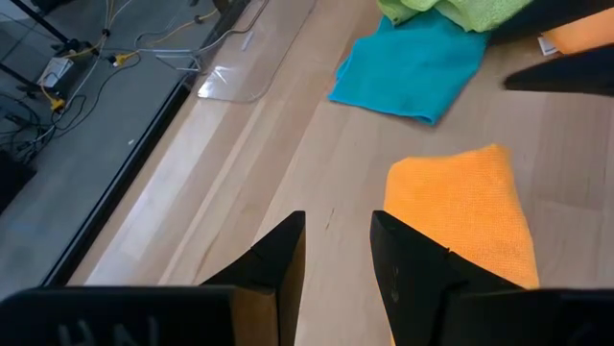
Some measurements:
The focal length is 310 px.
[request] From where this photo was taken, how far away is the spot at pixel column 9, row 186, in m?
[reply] 2.037
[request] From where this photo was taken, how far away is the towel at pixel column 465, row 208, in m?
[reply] 0.252
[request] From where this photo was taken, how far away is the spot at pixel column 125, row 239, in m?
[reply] 0.407
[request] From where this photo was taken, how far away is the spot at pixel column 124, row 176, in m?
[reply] 0.451
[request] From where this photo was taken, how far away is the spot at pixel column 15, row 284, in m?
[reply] 1.663
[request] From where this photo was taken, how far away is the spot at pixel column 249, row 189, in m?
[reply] 0.371
